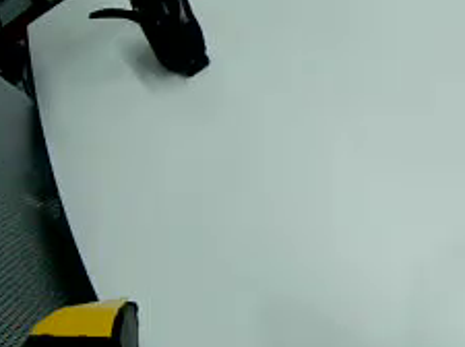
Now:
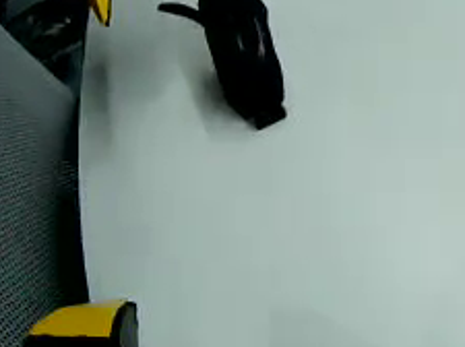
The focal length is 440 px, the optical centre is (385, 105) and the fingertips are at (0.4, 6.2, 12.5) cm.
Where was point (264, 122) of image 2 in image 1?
[194, 69]
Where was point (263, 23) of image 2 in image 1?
out of view
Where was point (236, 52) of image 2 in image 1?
[163, 17]
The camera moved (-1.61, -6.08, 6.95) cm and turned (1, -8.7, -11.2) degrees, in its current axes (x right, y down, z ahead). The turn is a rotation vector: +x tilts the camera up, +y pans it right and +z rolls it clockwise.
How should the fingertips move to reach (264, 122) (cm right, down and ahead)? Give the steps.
Match in image 1: (194, 69)
Lens distortion: too large to triangulate
Depth ≈ 30.2 cm
Right of the camera ≈ -8.5 cm
Down from the camera ≈ 1.2 cm
Offset = (right, down, depth) − fingertips = (-8.5, 1.2, 30.2) − (0.4, 6.2, 12.5) = (-8.9, -5.0, 17.7) cm
Would closing now pinch that exact spot? no
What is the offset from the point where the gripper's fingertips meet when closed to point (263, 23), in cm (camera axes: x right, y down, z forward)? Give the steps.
Match in image 1: out of view, so can't triangulate
Depth ≈ 29.2 cm
Right of the camera ≈ -8.4 cm
Down from the camera ≈ -5.6 cm
Offset = (right, down, depth) − fingertips = (-8.4, -5.6, 29.2) − (0.4, 6.2, 12.5) = (-8.8, -11.8, 16.7) cm
Would closing now pinch that exact spot? no
